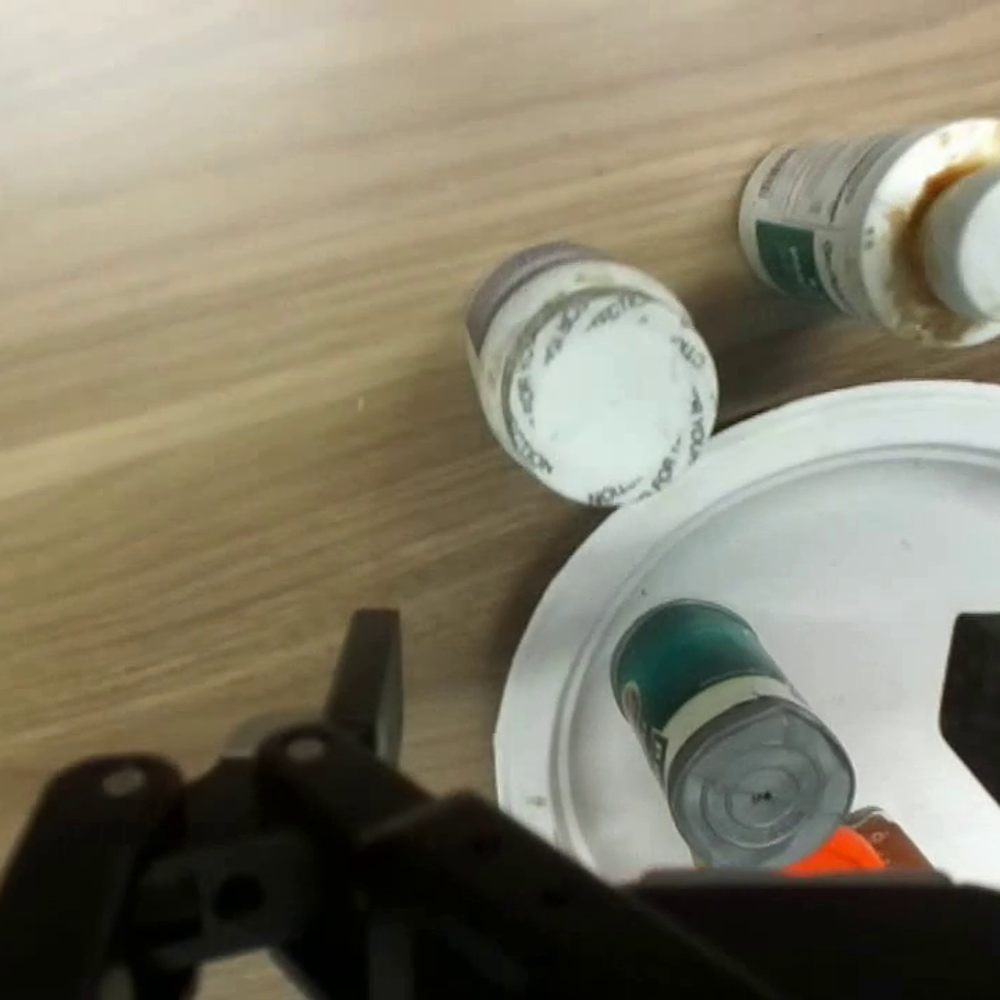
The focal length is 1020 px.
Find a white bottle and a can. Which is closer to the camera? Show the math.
White bottle: at (934, 227), depth ≈ 18.0 cm
Can: at (749, 761), depth ≈ 23.7 cm
Compare the depths: 18.0 < 23.7
Answer: white bottle
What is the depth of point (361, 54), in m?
0.24
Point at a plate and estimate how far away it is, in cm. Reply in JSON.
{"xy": [897, 504], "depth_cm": 28.6}
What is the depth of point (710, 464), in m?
0.26
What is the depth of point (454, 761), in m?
0.31
